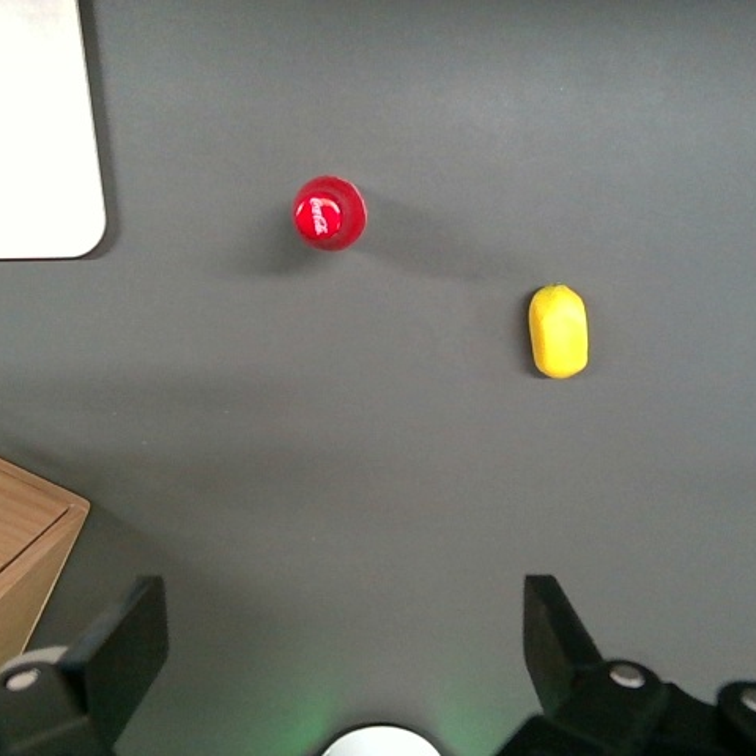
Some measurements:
Q: Tell me if the red round cap at pixel (x=331, y=214) is further right than the fingers. (yes/no)
A: No.
Q: Is it an upward or downward move in the gripper's image to point at the red round cap at pixel (x=331, y=214)?
A: Up.
Q: In the direction the gripper is pointing, how far off is the red round cap at pixel (x=331, y=214)? No need to be exact.
A: 21cm.
